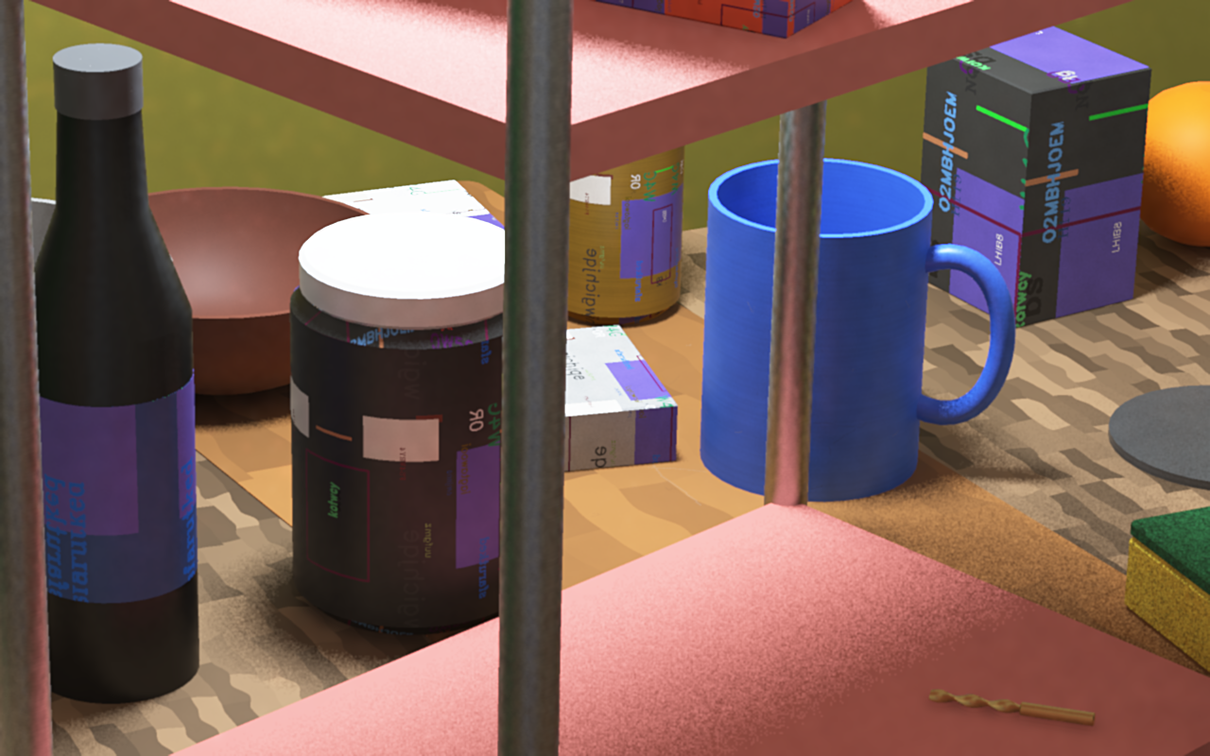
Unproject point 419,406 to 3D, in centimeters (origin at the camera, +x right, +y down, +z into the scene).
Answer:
(-6.6, 1.0, 137.5)

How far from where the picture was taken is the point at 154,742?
4.396ft

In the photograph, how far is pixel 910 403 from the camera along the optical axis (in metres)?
1.540

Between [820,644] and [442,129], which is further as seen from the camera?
[820,644]

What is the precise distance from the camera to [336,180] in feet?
6.786

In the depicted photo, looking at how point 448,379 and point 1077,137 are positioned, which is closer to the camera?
point 448,379

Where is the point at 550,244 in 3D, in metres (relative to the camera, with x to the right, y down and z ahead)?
(-0.014, -0.035, 0.995)

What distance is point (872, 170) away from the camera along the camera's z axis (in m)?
1.561

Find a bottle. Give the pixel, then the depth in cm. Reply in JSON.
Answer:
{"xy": [113, 403], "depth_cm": 131.9}

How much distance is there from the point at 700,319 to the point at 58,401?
44.8cm

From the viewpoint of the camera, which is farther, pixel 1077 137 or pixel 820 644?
pixel 1077 137

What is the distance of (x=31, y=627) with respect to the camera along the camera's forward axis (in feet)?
4.016

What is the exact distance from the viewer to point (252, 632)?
1418 millimetres

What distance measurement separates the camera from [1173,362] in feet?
5.492

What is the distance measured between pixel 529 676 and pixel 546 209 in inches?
5.32

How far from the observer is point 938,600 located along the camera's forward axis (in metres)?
1.418

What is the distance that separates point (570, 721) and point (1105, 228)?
0.490m

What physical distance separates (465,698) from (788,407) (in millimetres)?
206
